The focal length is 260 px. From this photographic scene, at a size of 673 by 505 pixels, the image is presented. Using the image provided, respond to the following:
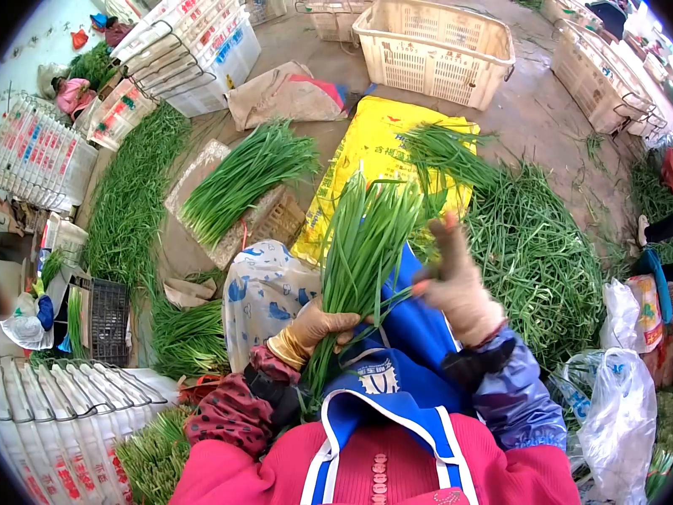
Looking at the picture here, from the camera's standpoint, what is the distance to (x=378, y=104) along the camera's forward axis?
40.10 inches

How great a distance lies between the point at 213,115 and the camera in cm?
122.1

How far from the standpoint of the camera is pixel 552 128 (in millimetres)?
888

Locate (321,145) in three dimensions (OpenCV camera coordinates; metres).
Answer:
(-0.067, -0.478, 1.092)

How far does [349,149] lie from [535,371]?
3.215 feet

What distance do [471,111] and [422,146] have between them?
39.5cm

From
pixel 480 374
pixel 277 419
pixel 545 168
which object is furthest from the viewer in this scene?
pixel 545 168

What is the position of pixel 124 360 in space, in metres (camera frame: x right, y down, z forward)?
(-1.198, 0.590, 0.984)

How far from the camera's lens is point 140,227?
1093 mm

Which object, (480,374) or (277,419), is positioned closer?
(480,374)

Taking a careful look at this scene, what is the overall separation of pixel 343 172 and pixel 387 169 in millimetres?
172

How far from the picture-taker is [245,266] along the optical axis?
48.5cm

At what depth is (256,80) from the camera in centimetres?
109.9

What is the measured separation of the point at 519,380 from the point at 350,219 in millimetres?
330

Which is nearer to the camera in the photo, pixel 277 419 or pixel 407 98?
pixel 277 419

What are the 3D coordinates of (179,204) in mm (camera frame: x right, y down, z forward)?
(-553, -171, 777)

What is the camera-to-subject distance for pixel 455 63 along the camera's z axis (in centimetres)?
75.4

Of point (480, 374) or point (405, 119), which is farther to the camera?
point (405, 119)

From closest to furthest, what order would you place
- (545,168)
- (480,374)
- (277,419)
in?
(480,374) → (277,419) → (545,168)

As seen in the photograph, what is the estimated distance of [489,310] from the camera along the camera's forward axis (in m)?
0.26

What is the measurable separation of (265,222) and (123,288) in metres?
1.02

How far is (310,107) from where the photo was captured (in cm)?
105.5

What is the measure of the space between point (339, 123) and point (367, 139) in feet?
0.58
